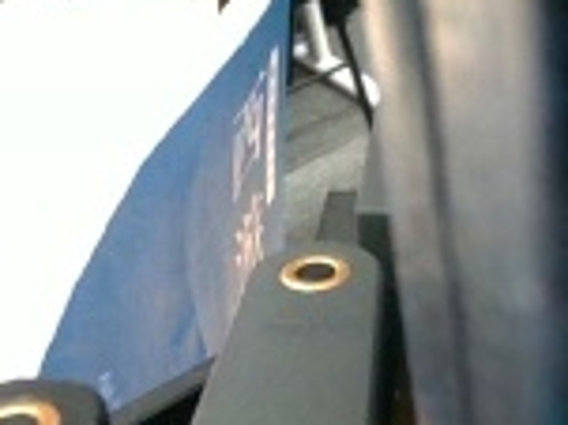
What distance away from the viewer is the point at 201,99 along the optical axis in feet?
0.524

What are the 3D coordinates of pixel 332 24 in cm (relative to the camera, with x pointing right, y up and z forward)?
(12.9, 48.2, 209.7)

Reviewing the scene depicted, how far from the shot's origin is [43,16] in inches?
7.97

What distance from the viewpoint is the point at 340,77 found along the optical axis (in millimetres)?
2080

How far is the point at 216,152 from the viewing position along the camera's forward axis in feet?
0.574

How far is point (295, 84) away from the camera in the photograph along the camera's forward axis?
82.65 inches

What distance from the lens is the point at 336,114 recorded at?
196.8cm

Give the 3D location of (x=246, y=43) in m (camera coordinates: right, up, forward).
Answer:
(-0.007, 0.036, 0.179)

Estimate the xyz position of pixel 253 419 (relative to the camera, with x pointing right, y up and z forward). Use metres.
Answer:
(-0.002, -0.016, 0.067)

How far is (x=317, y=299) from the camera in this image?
0.080 m

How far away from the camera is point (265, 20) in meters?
0.191

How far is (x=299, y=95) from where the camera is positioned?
6.816 ft
